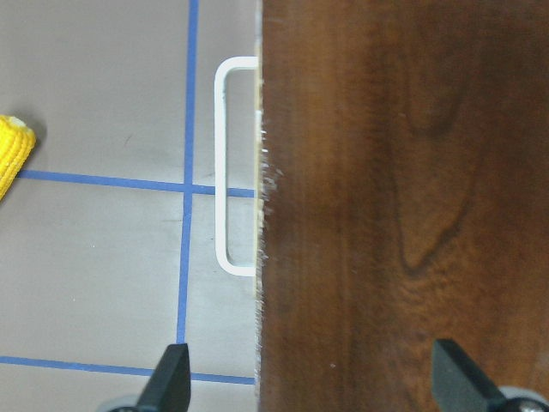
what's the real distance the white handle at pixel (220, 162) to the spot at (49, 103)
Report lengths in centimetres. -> About 20.4cm.
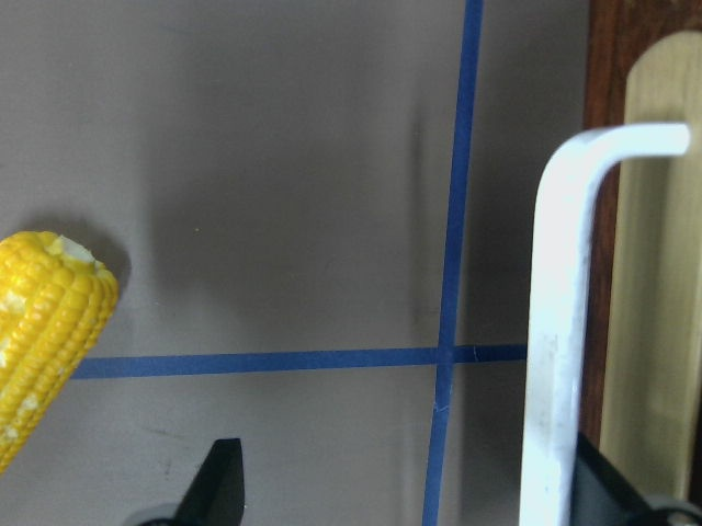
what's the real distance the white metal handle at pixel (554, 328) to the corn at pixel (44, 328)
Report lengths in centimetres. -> About 17.2cm.
